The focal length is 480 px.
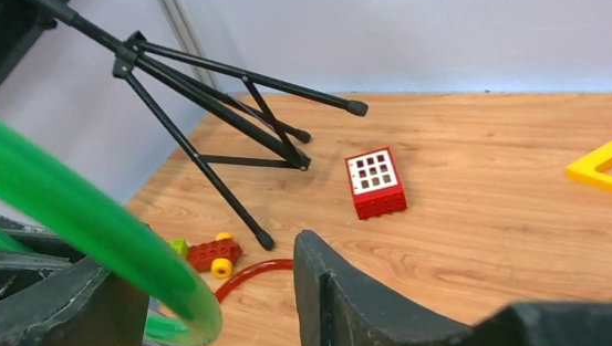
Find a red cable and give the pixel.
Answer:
(252, 271)

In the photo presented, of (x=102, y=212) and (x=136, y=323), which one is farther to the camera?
(x=136, y=323)

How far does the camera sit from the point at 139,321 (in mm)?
121

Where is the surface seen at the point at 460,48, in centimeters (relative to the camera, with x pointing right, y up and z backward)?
(23.0, 18.9, -75.6)

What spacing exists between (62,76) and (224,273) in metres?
0.45

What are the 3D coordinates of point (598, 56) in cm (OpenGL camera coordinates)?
(38.1, 15.3, -68.3)

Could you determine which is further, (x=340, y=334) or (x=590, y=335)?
(x=340, y=334)

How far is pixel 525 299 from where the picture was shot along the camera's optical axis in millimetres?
495

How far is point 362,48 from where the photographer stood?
0.83 m

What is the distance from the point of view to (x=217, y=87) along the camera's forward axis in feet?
3.49

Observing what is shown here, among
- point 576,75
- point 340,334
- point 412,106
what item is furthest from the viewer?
point 412,106

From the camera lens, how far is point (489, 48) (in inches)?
29.02

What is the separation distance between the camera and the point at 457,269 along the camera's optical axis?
542 mm

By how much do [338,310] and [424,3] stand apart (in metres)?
0.72

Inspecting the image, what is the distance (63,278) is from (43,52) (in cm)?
77.5

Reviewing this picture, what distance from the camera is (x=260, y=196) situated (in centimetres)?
73.3

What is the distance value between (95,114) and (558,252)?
2.396 feet

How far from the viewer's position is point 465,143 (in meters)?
0.69
